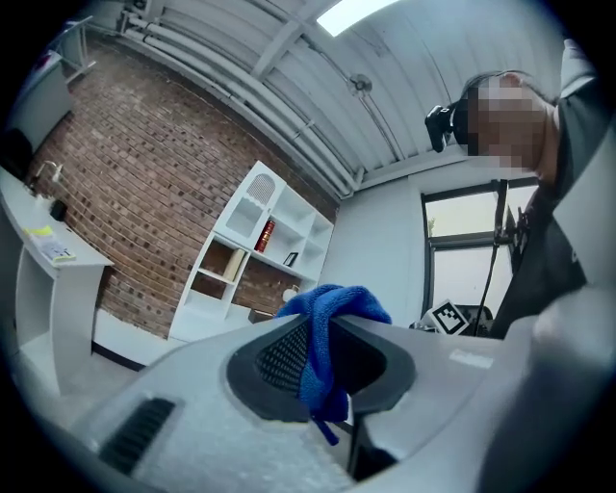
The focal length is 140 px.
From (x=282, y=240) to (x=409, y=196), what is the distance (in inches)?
63.85

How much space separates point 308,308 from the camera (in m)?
0.11

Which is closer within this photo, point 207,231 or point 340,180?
point 207,231

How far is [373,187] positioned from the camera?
2.04m

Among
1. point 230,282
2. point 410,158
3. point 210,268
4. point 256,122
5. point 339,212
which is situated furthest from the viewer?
point 339,212

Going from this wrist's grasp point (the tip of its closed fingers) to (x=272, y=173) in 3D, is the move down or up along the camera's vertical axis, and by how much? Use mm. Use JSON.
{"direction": "up", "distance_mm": 657}

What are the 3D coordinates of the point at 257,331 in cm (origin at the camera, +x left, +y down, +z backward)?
(3.2, 5.0, -7.4)

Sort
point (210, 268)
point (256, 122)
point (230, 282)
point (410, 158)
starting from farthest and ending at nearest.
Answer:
point (410, 158) → point (256, 122) → point (210, 268) → point (230, 282)

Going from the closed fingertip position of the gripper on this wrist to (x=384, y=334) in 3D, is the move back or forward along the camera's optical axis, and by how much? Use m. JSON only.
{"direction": "back", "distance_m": 0.042}

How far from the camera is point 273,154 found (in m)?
1.53

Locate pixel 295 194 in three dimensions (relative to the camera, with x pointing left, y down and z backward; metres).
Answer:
(0.149, -0.479, -1.309)

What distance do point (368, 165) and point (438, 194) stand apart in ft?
3.46

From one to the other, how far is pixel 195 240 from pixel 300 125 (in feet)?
4.81

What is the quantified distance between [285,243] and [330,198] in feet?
3.79

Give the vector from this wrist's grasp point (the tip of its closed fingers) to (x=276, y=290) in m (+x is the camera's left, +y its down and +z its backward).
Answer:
(0.371, 0.413, -1.330)

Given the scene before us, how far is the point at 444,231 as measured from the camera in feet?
4.39

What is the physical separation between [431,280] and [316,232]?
4.446 feet

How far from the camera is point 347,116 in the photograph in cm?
135.6

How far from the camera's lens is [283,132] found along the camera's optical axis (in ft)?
4.55

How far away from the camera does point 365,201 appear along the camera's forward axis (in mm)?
2035

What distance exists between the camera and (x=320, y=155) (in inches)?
62.52

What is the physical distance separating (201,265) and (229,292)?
35.3cm

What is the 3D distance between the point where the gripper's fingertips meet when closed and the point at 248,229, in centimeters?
100.6

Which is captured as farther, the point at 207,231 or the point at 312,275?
the point at 312,275

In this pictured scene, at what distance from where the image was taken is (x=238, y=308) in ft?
3.55

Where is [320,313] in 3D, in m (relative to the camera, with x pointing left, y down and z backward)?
(-0.007, 0.050, -0.100)
